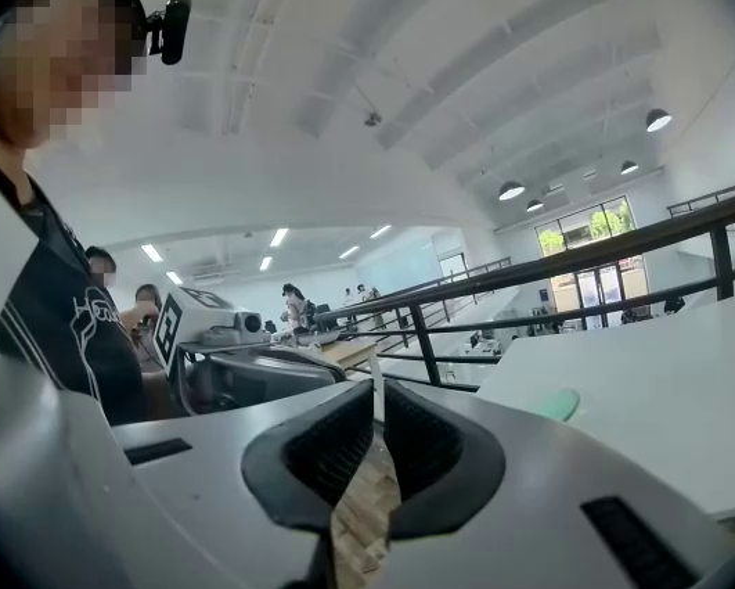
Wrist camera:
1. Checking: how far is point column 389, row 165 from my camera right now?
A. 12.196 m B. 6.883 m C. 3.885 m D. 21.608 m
C.
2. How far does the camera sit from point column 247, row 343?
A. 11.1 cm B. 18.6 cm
B.
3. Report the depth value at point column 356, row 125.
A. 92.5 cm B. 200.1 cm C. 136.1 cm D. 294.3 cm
D.
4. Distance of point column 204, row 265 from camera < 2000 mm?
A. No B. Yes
A.
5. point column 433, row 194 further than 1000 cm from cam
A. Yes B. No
B.
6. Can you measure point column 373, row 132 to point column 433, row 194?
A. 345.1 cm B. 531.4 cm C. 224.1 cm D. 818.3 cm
C.
